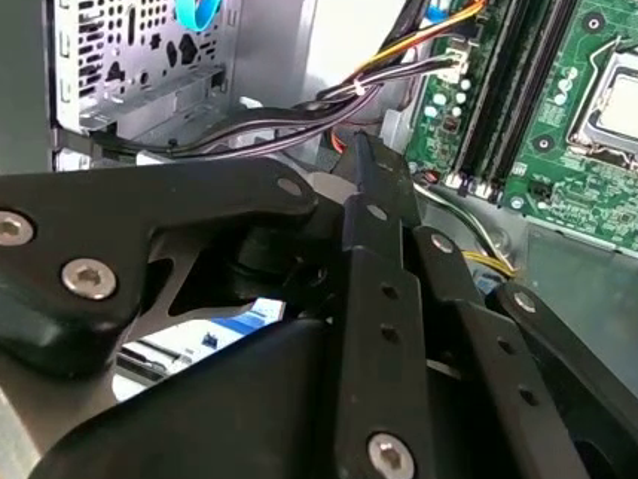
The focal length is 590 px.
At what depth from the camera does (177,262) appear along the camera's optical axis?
0.332ft

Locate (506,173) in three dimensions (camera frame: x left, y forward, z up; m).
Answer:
(-0.119, 0.370, 0.042)

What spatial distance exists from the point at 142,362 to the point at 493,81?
26.6 centimetres

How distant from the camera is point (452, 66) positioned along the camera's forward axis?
33.3cm

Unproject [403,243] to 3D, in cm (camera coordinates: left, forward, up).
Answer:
(-1.8, 12.4, -0.1)

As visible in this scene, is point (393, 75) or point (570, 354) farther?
point (393, 75)

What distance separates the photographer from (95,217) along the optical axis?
0.282 ft

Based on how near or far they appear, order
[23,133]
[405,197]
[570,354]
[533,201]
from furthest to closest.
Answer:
[533,201] → [23,133] → [405,197] → [570,354]

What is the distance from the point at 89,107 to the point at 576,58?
0.272 metres

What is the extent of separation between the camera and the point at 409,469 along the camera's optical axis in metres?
0.067

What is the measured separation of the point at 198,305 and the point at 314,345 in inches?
1.35

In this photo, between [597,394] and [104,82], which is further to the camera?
[104,82]

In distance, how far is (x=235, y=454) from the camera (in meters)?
0.069

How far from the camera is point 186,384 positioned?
74mm

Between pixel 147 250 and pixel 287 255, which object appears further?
pixel 287 255

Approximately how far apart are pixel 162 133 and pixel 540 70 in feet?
0.767

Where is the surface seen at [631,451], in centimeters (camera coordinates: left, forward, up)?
(-5.0, 9.4, -3.4)

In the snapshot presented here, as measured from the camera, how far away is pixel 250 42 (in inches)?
16.37

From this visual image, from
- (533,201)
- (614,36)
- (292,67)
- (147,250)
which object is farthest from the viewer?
(292,67)

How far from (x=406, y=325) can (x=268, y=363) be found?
0.021 meters

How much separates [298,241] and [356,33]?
12.10 inches

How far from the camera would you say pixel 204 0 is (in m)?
0.271

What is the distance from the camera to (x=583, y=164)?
0.359m
